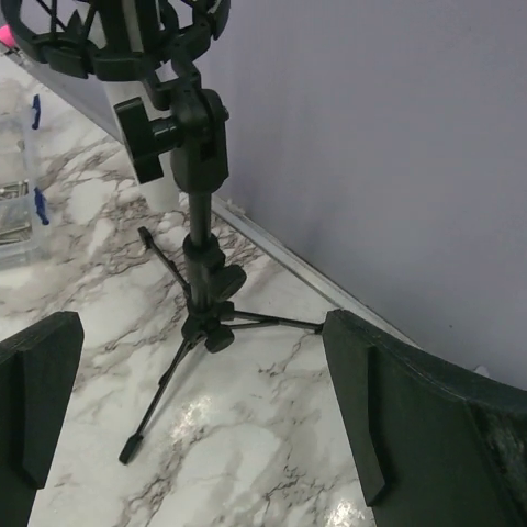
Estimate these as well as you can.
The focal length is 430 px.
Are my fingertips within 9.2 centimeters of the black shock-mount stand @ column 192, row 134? yep
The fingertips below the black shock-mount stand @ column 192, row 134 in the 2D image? yep
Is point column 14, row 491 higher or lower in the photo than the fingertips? lower
